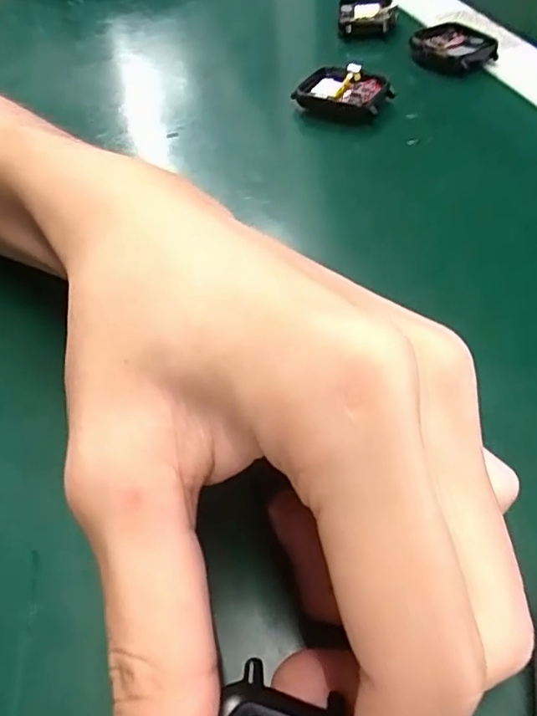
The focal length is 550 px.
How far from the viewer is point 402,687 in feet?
0.27

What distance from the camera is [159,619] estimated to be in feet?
0.32

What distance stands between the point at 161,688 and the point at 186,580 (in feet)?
0.06

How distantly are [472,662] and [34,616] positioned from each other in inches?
4.31

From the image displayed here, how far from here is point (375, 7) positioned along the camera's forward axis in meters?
0.37

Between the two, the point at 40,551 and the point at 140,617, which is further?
the point at 40,551

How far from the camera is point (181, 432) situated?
0.11 m

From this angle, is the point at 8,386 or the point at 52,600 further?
the point at 8,386

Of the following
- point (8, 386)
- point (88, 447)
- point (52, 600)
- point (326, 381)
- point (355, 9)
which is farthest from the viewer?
point (355, 9)

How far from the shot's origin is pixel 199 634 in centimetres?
9.8

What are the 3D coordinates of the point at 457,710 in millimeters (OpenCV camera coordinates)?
(27, 51, 80)

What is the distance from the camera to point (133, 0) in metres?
0.44

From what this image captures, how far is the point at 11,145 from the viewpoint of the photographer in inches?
6.70

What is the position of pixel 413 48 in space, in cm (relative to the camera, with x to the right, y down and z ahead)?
(8.6, -18.3, 32.6)

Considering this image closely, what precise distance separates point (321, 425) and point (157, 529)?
0.131 feet

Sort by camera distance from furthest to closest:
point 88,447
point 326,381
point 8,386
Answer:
point 8,386 → point 88,447 → point 326,381

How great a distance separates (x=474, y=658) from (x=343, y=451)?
0.04 m

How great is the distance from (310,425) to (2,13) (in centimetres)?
53.5

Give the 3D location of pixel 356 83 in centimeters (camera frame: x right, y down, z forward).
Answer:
(4.8, -15.1, 30.3)

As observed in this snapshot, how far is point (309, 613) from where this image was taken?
13.1cm

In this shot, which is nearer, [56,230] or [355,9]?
[56,230]

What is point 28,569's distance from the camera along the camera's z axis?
0.15m
